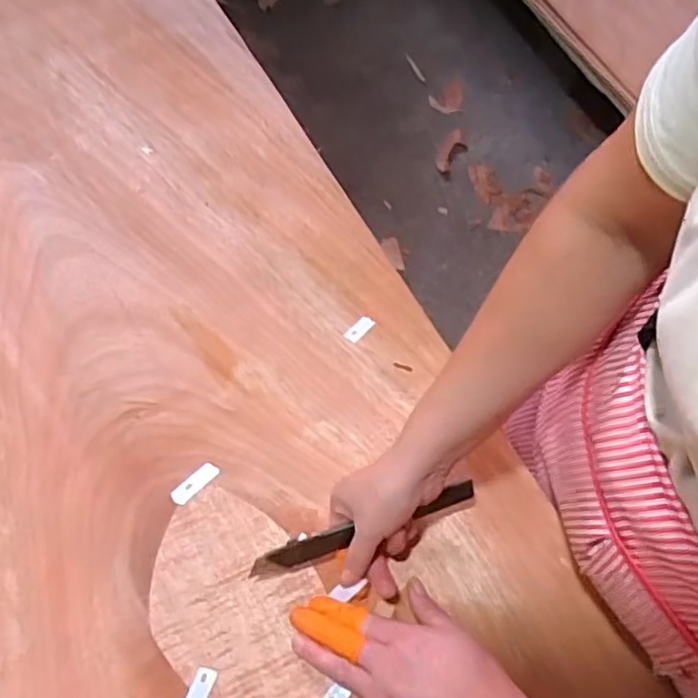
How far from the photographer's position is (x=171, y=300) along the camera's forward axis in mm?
603

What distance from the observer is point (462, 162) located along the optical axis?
1678mm

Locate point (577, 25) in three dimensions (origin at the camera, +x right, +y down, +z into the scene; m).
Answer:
(0.564, -0.800, 1.508)

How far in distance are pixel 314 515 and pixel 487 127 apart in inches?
59.61

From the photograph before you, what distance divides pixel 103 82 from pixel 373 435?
546 mm

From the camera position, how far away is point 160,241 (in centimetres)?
64.2

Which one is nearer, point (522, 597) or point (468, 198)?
point (522, 597)

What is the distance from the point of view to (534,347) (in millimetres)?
394

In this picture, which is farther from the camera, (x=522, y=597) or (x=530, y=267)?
(x=522, y=597)

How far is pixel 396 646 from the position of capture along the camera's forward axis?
0.43 m

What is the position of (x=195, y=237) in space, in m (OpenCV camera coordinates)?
(-0.158, -0.116, 0.644)

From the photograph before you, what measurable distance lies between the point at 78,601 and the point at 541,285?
401 millimetres

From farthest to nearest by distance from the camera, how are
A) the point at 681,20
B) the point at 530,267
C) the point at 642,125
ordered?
the point at 681,20 > the point at 530,267 > the point at 642,125

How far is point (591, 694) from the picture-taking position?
0.45 meters

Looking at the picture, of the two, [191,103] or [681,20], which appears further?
[681,20]

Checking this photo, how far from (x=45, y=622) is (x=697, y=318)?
46.7cm

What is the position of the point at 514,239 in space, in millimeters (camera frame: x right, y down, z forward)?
(424, -281, 1583)

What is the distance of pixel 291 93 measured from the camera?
1.88 metres

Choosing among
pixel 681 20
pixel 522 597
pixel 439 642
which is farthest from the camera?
pixel 681 20

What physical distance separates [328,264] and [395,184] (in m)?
1.09

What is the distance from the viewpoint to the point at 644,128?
0.29m

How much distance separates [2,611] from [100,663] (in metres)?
0.08

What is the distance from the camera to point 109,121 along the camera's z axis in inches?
28.22
